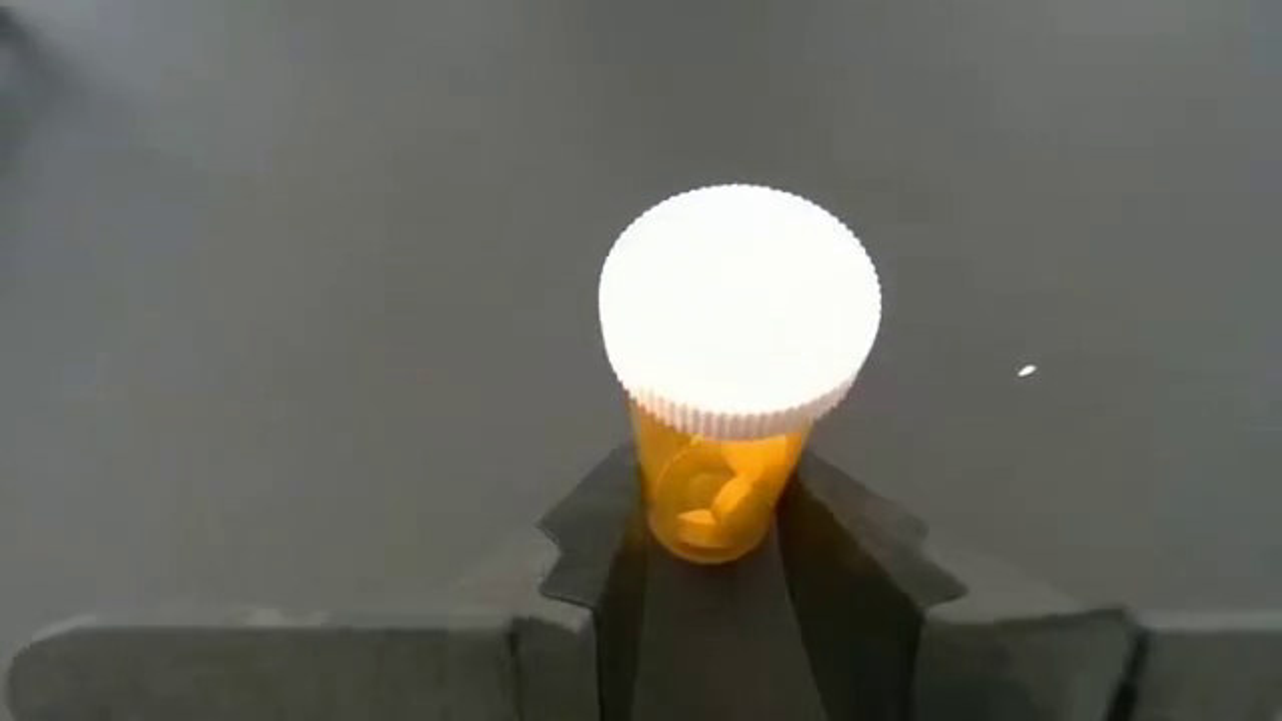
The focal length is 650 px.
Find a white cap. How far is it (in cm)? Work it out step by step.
Position in the image: (742, 291)
Endpoints: (599, 311), (880, 311)
Size in the image = 880 - 599 = 281 px
Physical size ~ 2.8 cm
Depth = focal length * physical size / size in the image = 650 * 2.8 / 281 = 6.5 cm
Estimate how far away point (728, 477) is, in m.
0.081
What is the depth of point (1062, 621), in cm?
4.0
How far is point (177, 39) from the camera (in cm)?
21.0
